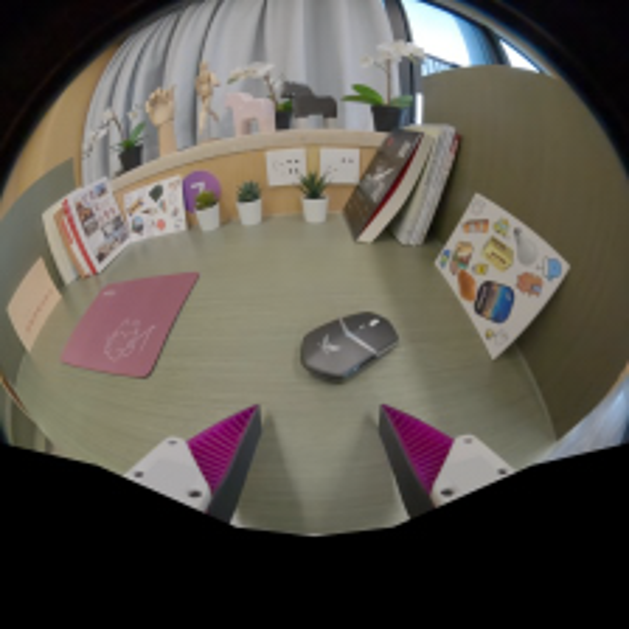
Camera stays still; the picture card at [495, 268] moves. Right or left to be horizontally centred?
Left.
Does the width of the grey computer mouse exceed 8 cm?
No.
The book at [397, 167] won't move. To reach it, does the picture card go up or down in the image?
Up.
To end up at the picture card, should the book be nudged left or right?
Right.
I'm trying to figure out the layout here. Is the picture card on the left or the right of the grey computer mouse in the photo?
Right.
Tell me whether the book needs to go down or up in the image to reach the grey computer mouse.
Down.
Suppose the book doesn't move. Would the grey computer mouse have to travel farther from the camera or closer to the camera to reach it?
Farther.
